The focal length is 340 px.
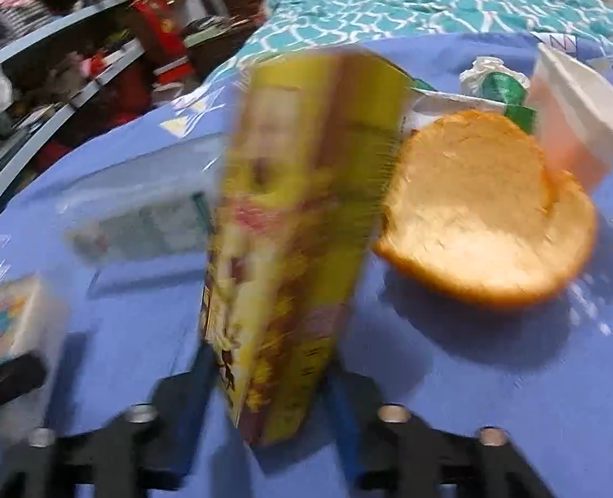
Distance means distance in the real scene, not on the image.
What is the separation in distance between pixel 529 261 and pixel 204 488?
158 millimetres

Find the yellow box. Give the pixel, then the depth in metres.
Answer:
[294,248], 0.076 metres

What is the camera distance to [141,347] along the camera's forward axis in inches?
6.67

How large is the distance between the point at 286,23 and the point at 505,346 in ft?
3.111

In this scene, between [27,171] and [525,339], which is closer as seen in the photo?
[525,339]

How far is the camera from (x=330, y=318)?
0.090 m

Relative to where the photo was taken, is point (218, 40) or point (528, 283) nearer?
point (528, 283)

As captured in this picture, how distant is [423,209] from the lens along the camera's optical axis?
0.433 ft

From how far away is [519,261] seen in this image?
108mm

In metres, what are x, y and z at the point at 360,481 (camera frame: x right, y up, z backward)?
(0.014, -0.051, -0.062)

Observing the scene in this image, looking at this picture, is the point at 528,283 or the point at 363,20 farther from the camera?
the point at 363,20

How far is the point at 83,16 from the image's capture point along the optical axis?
1.067 meters

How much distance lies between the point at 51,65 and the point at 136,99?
65.7 centimetres

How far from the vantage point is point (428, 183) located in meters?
0.135

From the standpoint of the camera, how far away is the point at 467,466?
2.46 inches

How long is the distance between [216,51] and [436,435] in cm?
196.0

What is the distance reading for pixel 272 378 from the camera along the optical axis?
0.090 m

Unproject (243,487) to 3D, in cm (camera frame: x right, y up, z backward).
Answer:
(-2.3, -9.7, -11.1)
